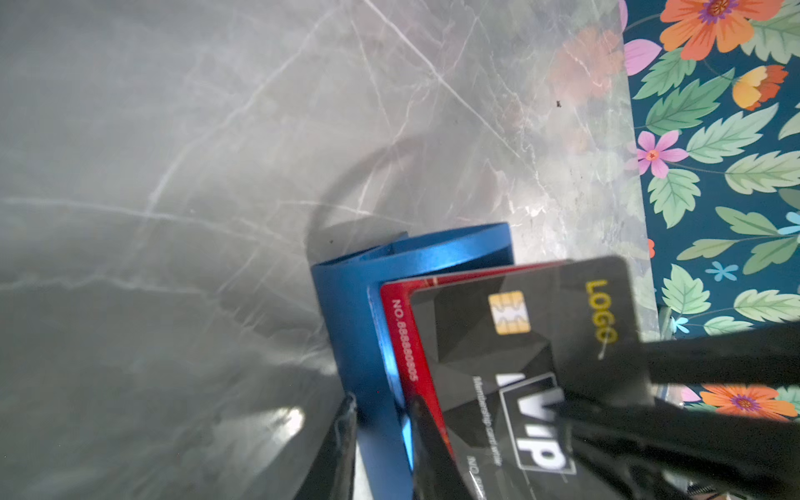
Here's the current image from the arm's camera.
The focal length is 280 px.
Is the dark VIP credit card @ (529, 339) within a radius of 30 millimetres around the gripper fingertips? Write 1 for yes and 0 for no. 0
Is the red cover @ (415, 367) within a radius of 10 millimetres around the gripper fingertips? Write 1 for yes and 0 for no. 0
